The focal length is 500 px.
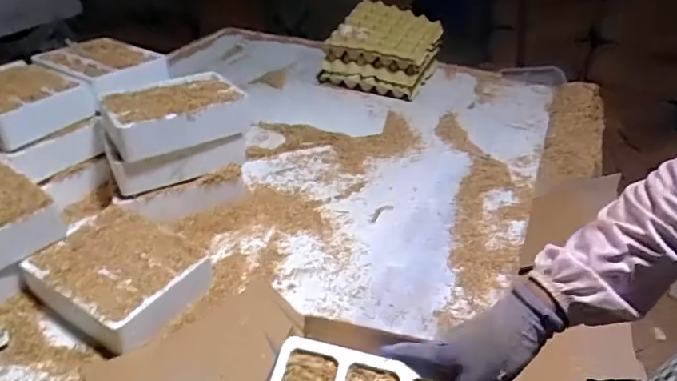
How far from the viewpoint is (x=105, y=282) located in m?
0.731

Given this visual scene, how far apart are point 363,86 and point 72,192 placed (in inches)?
32.11

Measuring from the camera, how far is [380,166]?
3.728ft

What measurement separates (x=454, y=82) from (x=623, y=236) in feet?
3.939

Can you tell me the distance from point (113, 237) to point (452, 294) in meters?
0.557

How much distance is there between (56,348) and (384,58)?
103.5 centimetres

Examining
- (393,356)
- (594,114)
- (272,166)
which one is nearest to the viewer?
(393,356)

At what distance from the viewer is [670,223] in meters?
0.392

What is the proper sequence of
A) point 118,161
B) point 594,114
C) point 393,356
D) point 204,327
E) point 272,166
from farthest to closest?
point 594,114
point 272,166
point 118,161
point 204,327
point 393,356

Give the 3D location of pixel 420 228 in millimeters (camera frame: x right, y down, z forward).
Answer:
(155, 71, 966)

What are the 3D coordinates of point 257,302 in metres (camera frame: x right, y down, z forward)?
(-0.124, 0.171, 0.777)

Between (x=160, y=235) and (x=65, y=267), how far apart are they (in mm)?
143

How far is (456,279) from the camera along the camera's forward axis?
0.858 m

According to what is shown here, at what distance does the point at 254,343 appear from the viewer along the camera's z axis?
28.22 inches

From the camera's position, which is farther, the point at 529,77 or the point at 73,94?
the point at 529,77

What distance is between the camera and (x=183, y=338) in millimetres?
732

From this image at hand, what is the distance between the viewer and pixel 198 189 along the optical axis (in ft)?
3.053

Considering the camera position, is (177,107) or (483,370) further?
(177,107)

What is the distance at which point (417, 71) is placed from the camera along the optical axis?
1.376 metres

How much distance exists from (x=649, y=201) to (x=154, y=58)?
0.938 meters

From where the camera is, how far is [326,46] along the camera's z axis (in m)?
1.405

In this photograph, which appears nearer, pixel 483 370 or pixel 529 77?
pixel 483 370

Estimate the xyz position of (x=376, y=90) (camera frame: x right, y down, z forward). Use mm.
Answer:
(108, -291, 1445)
